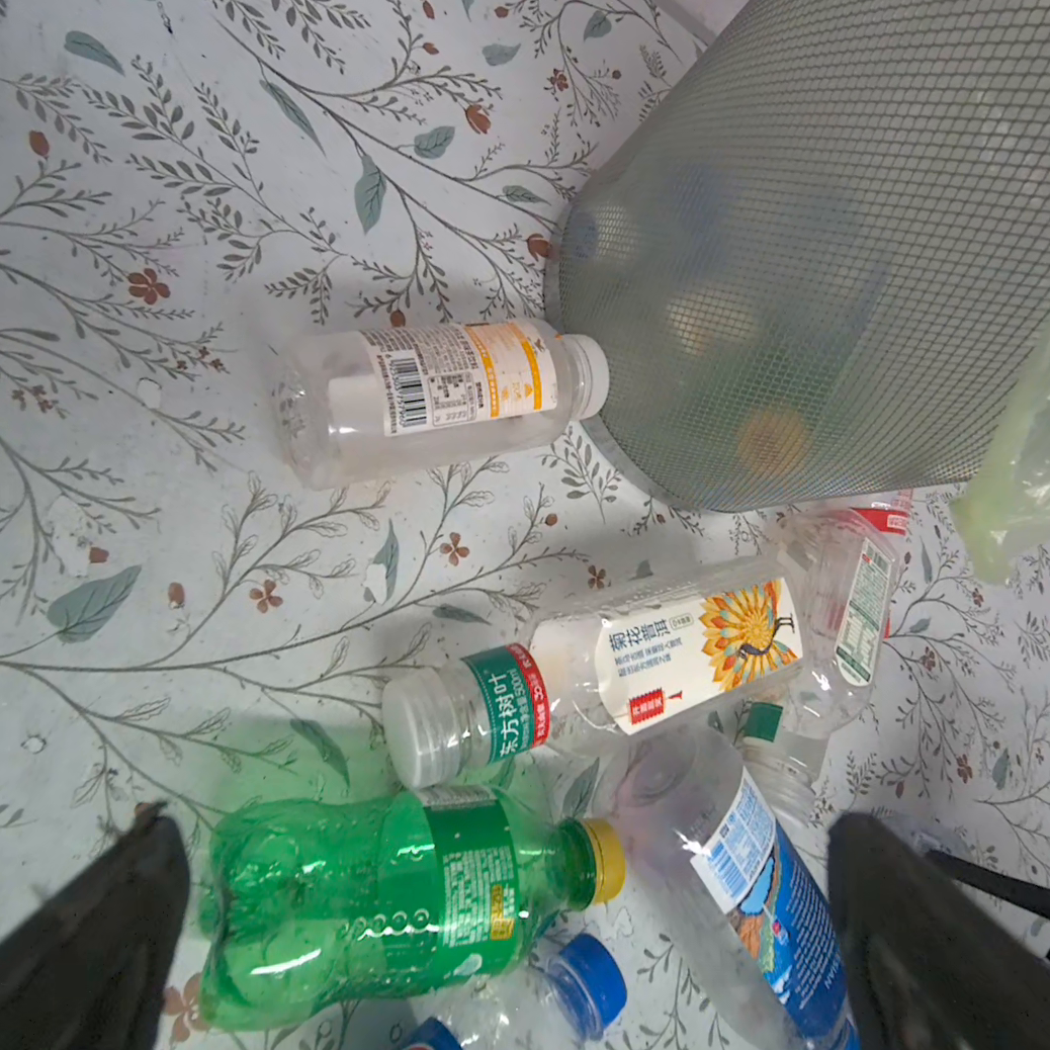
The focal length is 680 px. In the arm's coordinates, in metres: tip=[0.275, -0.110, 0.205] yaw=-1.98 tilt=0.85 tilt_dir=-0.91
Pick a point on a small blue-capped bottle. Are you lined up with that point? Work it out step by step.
Small blue-capped bottle: pixel (474, 1031)
Where the gripper would land if lowered vertically: (254, 732)
Gap right in the image: about 0.098 m
Gap up in the image: about -0.116 m
Image right, in the arm's axes = (cos(yaw), sin(yaw)) = (cos(-1.98), sin(-1.98)) = (-0.398, -0.917)
Image up, in the arm's axes = (-sin(yaw), cos(yaw)) = (0.917, -0.398)
Move = gap right * image right + gap up * image up = 0.098 * (-0.398, -0.917) + (-0.116) * (0.917, -0.398) = (-0.145, -0.044) m
New position = tip + move = (0.275, -0.110) + (-0.145, -0.044) = (0.130, -0.154) m
Distance to move = sqrt((-0.145)^2 + (-0.044)^2) = 0.152 m
Lined up (within 0.02 m)? 0.152 >= 0.02, so no
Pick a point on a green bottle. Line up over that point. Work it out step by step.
Green bottle: pixel (388, 904)
Where the gripper would land if lowered vertically: (254, 732)
Gap right in the image: about 0.037 m
Gap up in the image: about -0.047 m
Image right, in the arm's axes = (cos(yaw), sin(yaw)) = (cos(-1.98), sin(-1.98)) = (-0.398, -0.917)
Image up, in the arm's axes = (-sin(yaw), cos(yaw)) = (0.917, -0.398)
Move = gap right * image right + gap up * image up = 0.037 * (-0.398, -0.917) + (-0.047) * (0.917, -0.398) = (-0.058, -0.015) m
New position = tip + move = (0.275, -0.110) + (-0.058, -0.015) = (0.217, -0.125) m
Distance to move = sqrt((-0.058)^2 + (-0.015)^2) = 0.060 m
Lined up before moving (within 0.02 m)? 0.060 >= 0.02, so no
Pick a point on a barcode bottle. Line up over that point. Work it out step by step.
Barcode bottle: pixel (432, 397)
Where the gripper would land if lowered vertically: (254, 732)
Gap right in the image: about 0.046 m
Gap up in the image: about 0.118 m
Image right, in the arm's axes = (cos(yaw), sin(yaw)) = (cos(-1.98), sin(-1.98)) = (-0.398, -0.917)
Image up, in the arm's axes = (-sin(yaw), cos(yaw)) = (0.917, -0.398)
Move = gap right * image right + gap up * image up = 0.046 * (-0.398, -0.917) + 0.118 * (0.917, -0.398) = (0.090, -0.089) m
New position = tip + move = (0.275, -0.110) + (0.090, -0.089) = (0.365, -0.199) m
Distance to move = sqrt(0.090^2 + (-0.089)^2) = 0.127 m
Lined up before moving (within 0.02 m)? 0.127 >= 0.02, so no
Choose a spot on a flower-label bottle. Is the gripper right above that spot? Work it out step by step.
Flower-label bottle: pixel (641, 675)
Where the gripper would land if lowered vertically: (254, 732)
Gap right in the image: about 0.141 m
Gap up in the image: about 0.019 m
Image right, in the arm's axes = (cos(yaw), sin(yaw)) = (cos(-1.98), sin(-1.98)) = (-0.398, -0.917)
Image up, in the arm's axes = (-sin(yaw), cos(yaw)) = (0.917, -0.398)
Move = gap right * image right + gap up * image up = 0.141 * (-0.398, -0.917) + 0.019 * (0.917, -0.398) = (-0.039, -0.137) m
New position = tip + move = (0.275, -0.110) + (-0.039, -0.137) = (0.236, -0.247) m
Distance to move = sqrt((-0.039)^2 + (-0.137)^2) = 0.142 m
Lined up (within 0.02 m)? 0.142 >= 0.02, so no
